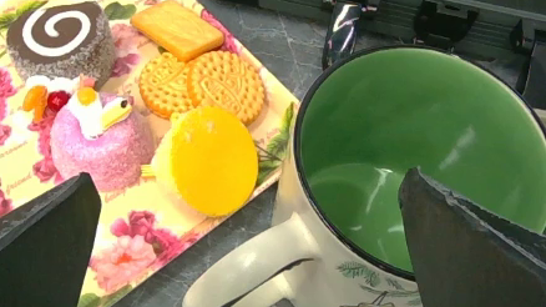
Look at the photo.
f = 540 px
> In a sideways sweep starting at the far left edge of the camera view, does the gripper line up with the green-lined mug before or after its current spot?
After.
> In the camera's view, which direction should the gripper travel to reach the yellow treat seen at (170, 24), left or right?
Left.
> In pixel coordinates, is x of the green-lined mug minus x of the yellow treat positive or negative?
Positive.
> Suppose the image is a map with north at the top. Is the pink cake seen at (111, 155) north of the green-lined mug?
No.
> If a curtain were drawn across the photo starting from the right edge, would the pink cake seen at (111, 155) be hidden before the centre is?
No.
